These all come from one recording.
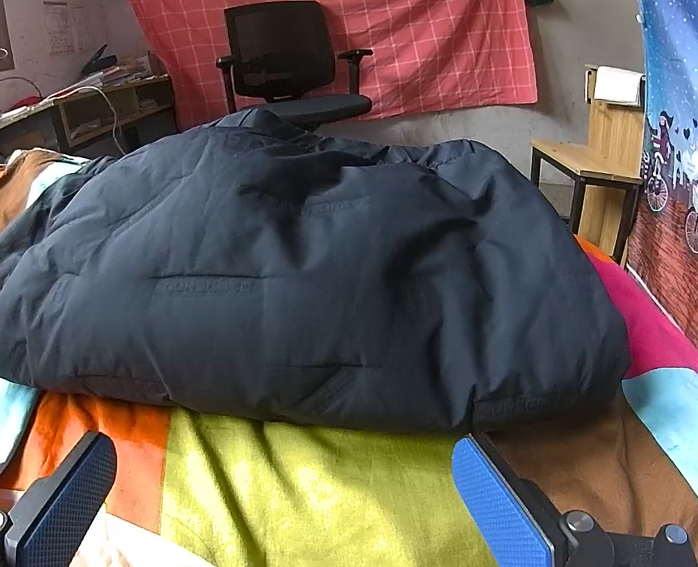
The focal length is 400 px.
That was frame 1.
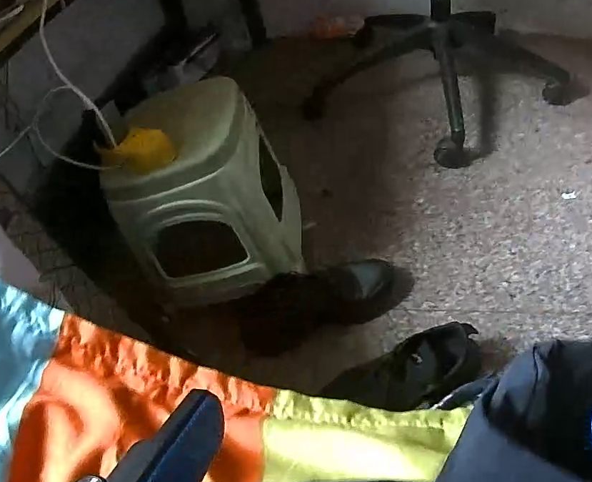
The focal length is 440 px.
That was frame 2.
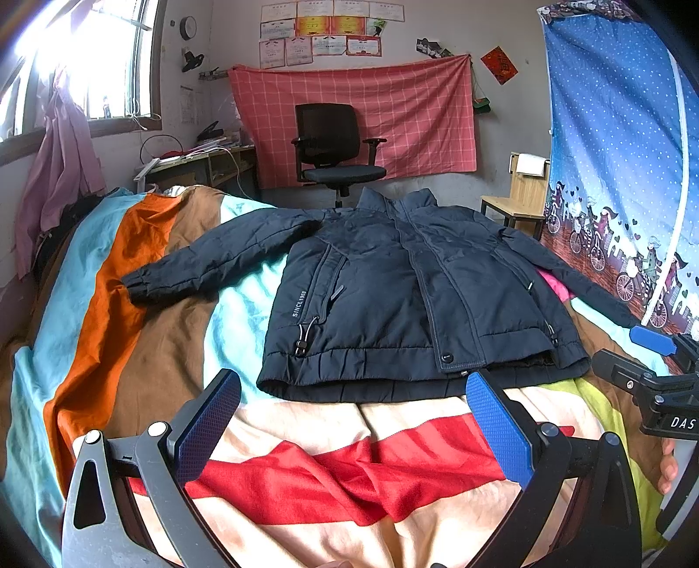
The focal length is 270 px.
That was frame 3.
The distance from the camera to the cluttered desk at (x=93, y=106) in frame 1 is 98.3 centimetres.
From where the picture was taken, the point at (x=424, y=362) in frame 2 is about 59.7 centimetres away.
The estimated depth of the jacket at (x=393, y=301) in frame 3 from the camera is 34.8 centimetres.
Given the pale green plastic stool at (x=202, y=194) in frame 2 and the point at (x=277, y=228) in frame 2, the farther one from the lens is the point at (x=277, y=228) in frame 2.
